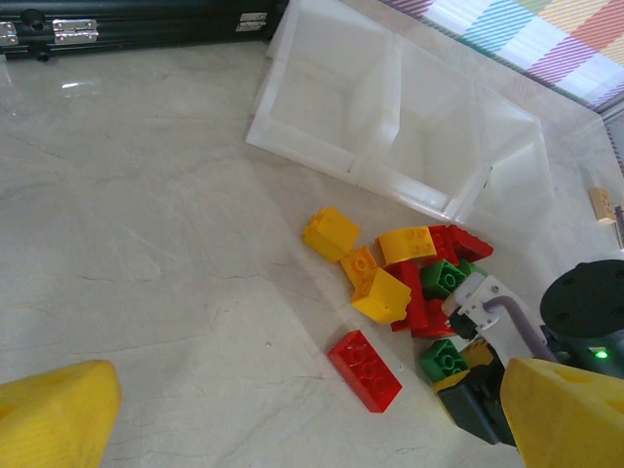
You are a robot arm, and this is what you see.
The left-right offset of the yellow brick at (330, 233) with respect to the end effector is 2.1 cm to the right.
The green brick at (441, 361) sits 30.7 cm from the gripper's fingertips.
The yellow brick at (330, 233) lies ahead of the gripper tips, along the gripper axis, by 24.6 cm.
